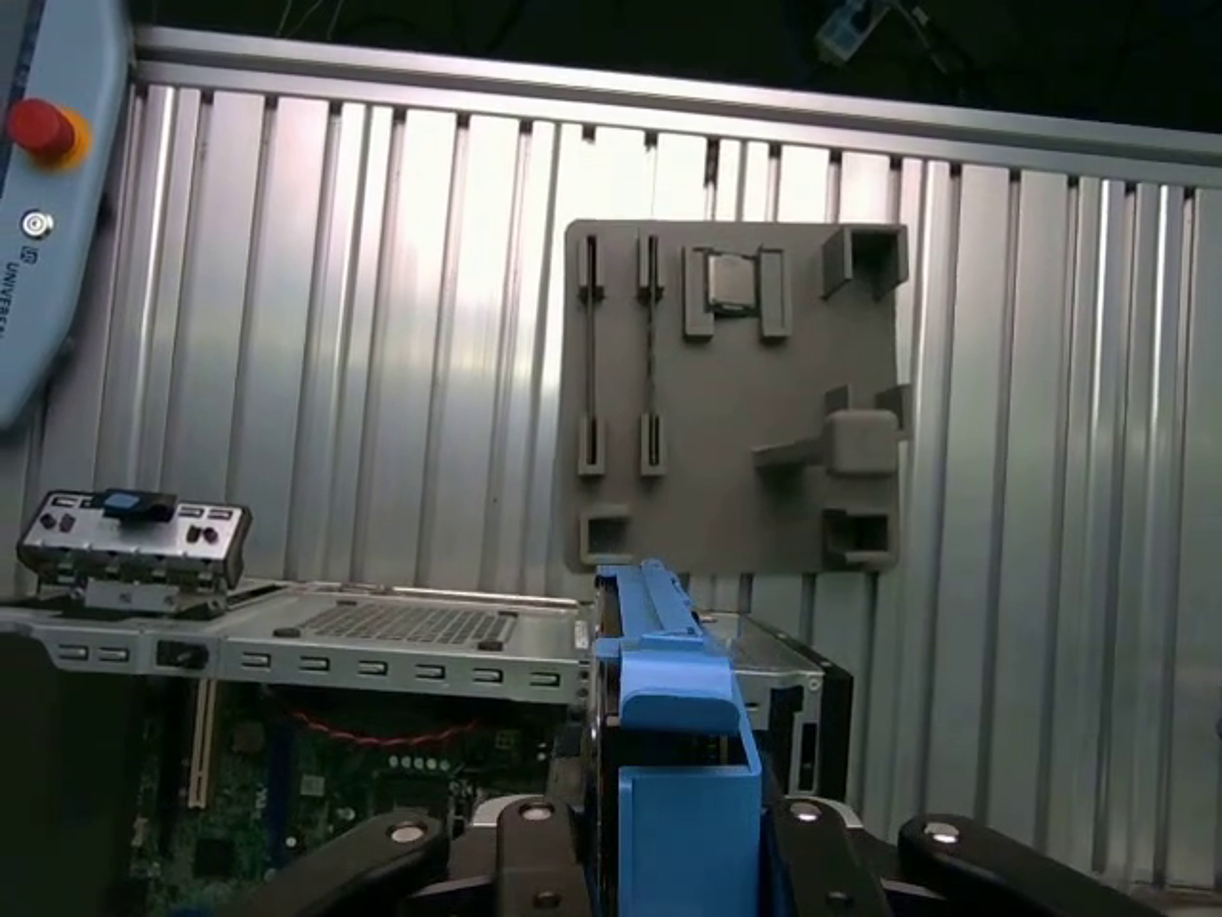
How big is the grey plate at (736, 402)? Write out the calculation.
Actual span ≈ 21.7 cm
Opposite edges: (732, 577), (737, 224)
Span in the image = √((737 − 732)² + (577 − 224)²) = 353 px
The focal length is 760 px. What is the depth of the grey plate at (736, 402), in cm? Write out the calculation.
Distance from the camera = focal length × actual span / span in the image = 760 × 21.7 / 353 = 46.7 cm
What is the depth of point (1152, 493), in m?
0.476
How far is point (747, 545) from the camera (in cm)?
46.0
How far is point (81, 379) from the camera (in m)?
0.452
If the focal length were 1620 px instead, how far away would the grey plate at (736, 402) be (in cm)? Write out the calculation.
Distance from the camera = focal length × actual span / span in the image = 1620 × 21.7 / 353 = 99.6 cm
